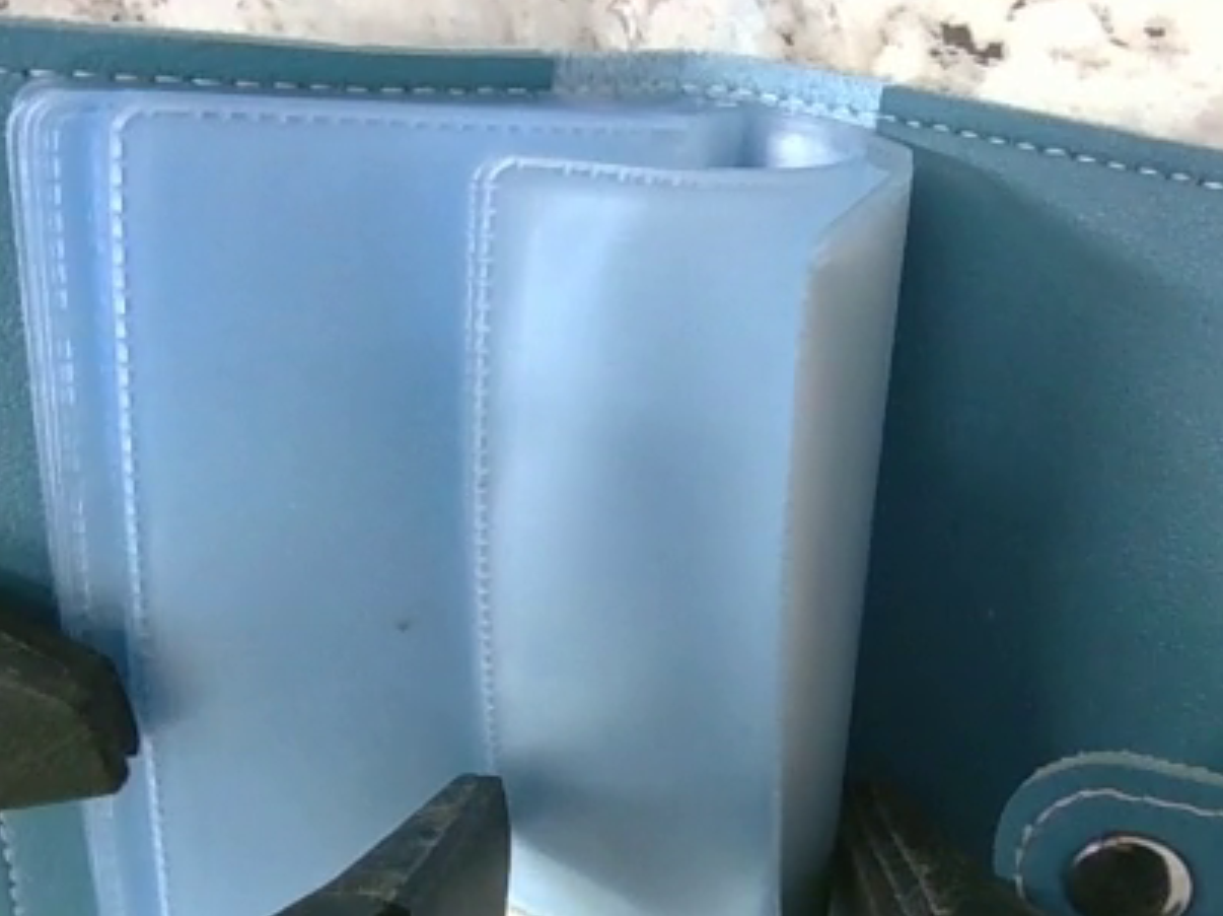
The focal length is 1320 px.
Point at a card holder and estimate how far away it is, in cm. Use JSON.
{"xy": [466, 342], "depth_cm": 11.3}
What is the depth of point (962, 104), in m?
0.11
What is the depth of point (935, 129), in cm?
11.4
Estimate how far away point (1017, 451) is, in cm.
11.8
